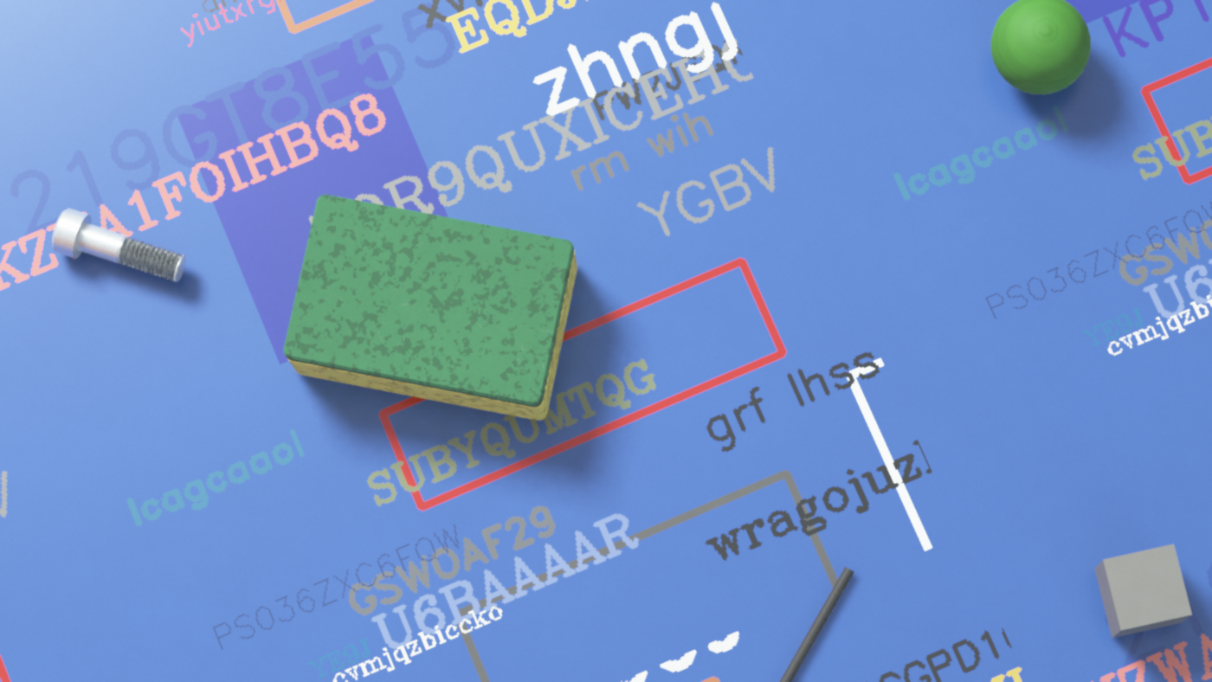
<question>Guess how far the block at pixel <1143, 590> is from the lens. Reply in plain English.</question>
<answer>It's 1.22 meters away.</answer>
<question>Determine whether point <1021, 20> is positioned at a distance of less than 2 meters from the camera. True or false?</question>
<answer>true</answer>
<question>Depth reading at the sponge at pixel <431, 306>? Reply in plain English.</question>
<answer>Roughly 1.24 meters.</answer>
